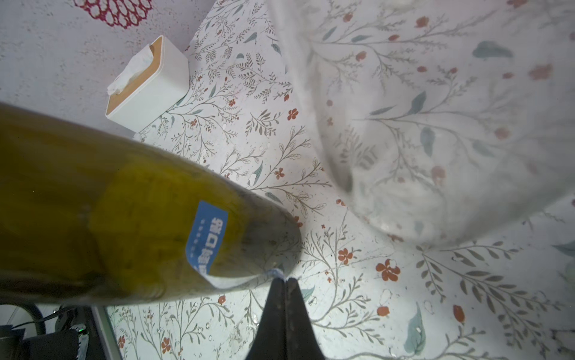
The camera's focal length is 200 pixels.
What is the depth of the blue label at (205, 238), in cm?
10.0
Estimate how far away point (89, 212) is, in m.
0.071
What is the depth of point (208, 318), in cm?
23.3
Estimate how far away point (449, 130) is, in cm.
18.0
